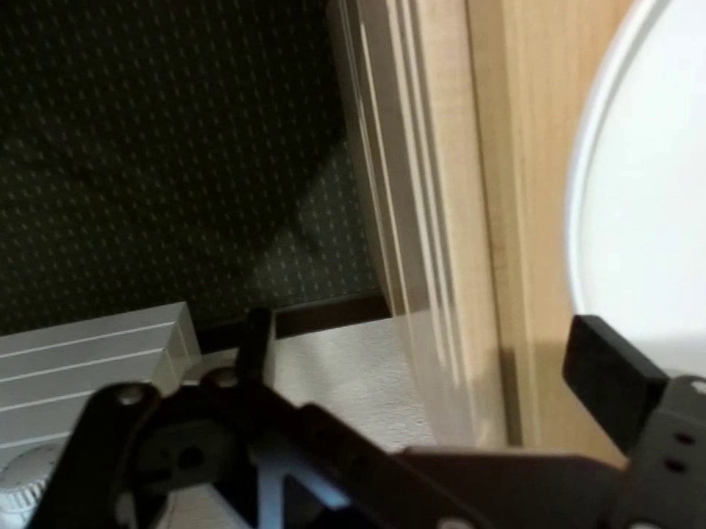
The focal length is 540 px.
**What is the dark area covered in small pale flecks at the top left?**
It looks like a dark carpet with a pattern of small light flecks.

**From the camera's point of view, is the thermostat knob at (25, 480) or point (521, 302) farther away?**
the thermostat knob at (25, 480)

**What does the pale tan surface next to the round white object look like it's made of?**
Light-colored wood

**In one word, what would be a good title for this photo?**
Corner

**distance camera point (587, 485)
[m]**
about 0.091 m

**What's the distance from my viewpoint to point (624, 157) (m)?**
about 0.198 m

